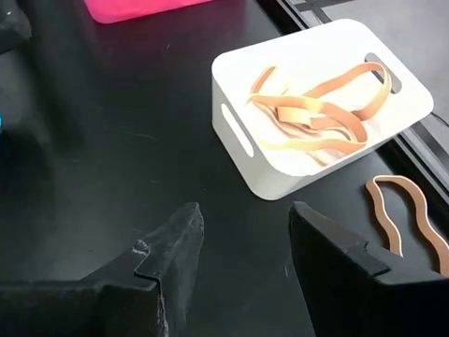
<question>Is the pink basket located at [117, 14]'s pixel x-coordinate less than half the image width? Return JSON.</question>
<answer>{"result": "yes"}</answer>
<question>Which side edge of the image, right or left, would the white basket located at [317, 52] reach first if pushed sideways along the shortest route out? Return JSON.</question>
<answer>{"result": "right"}</answer>
